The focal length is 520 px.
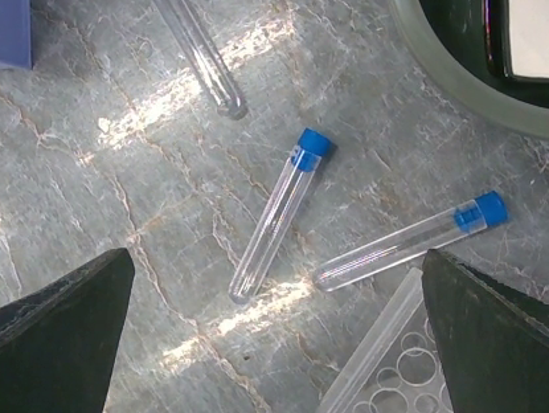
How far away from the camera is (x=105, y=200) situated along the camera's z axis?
0.833ft

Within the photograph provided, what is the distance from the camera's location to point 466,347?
4.58 inches

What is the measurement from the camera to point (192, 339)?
0.249 meters

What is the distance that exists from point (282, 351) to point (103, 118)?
0.459 ft

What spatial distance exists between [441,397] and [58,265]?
0.620 ft

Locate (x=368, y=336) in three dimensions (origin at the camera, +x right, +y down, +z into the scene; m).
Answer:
(0.041, 0.057, 0.228)

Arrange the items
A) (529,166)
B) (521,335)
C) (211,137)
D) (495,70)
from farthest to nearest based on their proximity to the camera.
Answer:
1. (211,137)
2. (529,166)
3. (495,70)
4. (521,335)

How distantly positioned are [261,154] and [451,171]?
83mm

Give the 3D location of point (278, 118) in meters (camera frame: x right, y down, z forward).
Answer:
(0.002, -0.040, 0.232)

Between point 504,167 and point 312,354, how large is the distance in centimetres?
11.7

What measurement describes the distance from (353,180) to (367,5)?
76mm

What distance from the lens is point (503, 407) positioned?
3.85 inches

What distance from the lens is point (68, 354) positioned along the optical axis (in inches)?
4.21

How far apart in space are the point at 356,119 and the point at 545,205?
0.086 metres

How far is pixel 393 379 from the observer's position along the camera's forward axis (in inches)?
7.77

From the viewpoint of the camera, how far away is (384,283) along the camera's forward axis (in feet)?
0.743

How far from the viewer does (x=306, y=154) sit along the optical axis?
222 millimetres

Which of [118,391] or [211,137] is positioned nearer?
[211,137]

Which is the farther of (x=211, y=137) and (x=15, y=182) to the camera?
(x=15, y=182)

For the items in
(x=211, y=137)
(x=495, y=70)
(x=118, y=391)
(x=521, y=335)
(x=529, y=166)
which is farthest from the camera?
(x=118, y=391)

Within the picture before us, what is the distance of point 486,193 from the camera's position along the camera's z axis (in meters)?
0.215

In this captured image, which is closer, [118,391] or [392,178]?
[392,178]

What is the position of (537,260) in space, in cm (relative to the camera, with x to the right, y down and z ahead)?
(11.0, 2.2, 21.3)
